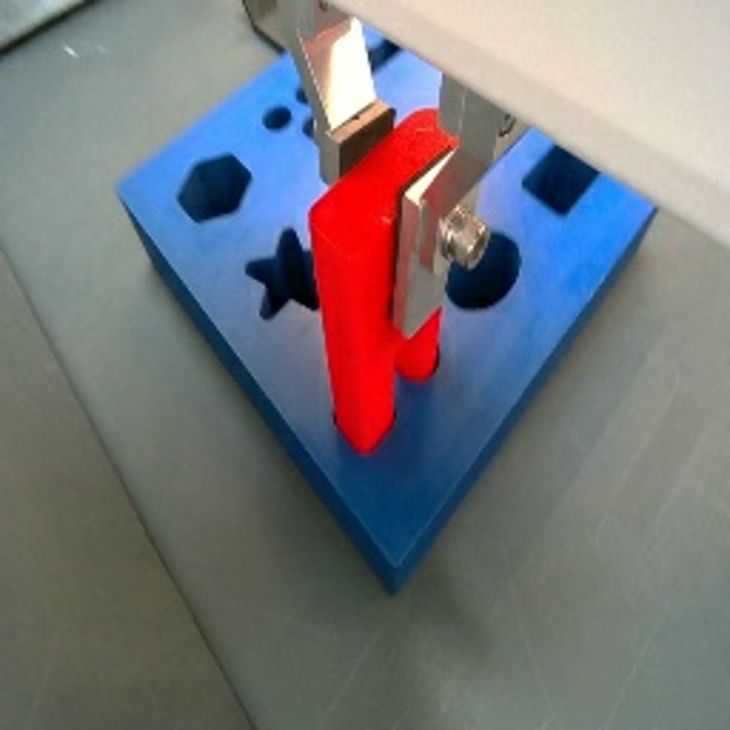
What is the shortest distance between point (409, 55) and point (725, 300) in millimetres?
227

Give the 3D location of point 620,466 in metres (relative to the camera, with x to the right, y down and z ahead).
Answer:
(0.137, 0.038, 0.230)

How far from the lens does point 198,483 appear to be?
0.24 m

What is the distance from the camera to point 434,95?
0.910 ft

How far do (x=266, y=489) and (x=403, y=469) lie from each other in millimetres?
85

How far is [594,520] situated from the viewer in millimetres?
220

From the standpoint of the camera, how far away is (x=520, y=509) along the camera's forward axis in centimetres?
22.4

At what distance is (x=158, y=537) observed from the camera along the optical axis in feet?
0.75

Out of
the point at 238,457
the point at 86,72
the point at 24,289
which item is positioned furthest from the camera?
the point at 86,72

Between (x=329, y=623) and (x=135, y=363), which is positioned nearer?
(x=329, y=623)

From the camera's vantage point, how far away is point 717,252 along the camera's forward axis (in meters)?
0.28

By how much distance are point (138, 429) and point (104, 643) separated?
9.9cm

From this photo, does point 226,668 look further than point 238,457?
No

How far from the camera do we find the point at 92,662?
0.17m

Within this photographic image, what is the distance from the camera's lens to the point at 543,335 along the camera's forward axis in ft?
0.68

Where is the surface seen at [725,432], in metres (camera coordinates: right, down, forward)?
(0.196, 0.025, 0.234)

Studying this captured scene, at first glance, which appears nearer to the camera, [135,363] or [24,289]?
[135,363]

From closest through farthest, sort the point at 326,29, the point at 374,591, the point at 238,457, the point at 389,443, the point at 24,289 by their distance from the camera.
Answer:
the point at 326,29
the point at 389,443
the point at 374,591
the point at 238,457
the point at 24,289

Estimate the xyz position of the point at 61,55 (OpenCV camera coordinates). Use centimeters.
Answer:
(-26.9, -21.4, 40.3)

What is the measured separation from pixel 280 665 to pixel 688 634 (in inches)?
7.25

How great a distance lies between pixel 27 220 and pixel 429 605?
340 millimetres

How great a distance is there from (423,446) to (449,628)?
0.07 meters

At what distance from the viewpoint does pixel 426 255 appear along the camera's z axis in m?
0.12
